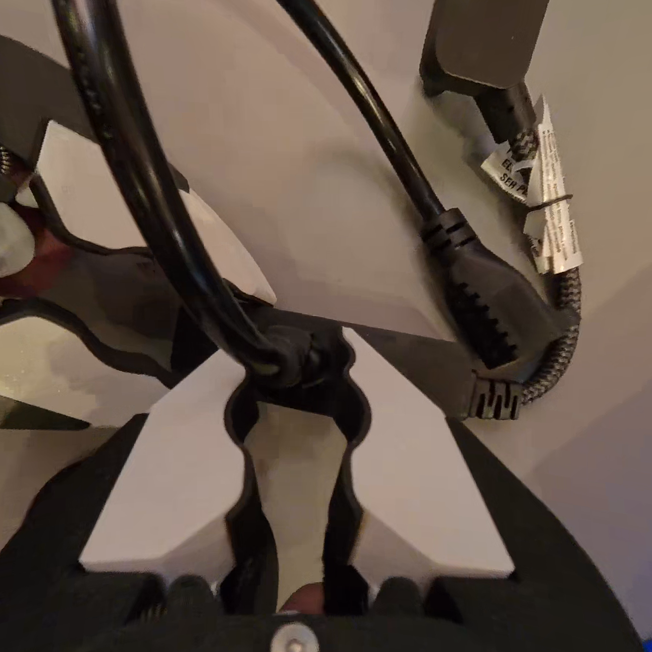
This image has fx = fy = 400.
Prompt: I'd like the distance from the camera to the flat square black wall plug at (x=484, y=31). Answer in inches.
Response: 6 in

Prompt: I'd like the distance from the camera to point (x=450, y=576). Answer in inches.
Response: 2 in

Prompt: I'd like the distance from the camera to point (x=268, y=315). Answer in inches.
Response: 6 in

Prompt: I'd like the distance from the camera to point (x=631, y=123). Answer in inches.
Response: 7 in

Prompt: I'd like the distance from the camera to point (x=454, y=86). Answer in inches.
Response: 6 in

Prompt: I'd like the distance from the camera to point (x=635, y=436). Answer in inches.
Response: 7 in

